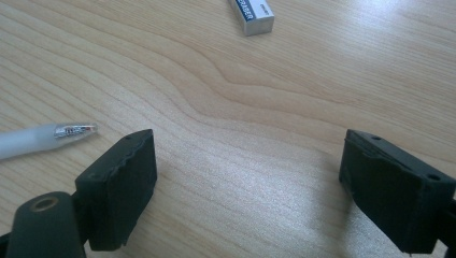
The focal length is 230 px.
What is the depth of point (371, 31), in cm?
14.8
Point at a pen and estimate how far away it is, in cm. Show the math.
Position in the image: (43, 138)
Opposite edges: (45, 125), (50, 149)
Size in pixels = √((50 − 45)² + (149 − 125)²) = 25 px
Real size ≈ 1.1 cm
Depth = focal length × real size / size in pixels = 230 × 1.1 / 25 = 10.1 cm
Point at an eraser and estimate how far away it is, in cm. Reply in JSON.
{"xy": [253, 13], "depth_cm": 13.9}
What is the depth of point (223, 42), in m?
0.143
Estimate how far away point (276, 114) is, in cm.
11.8
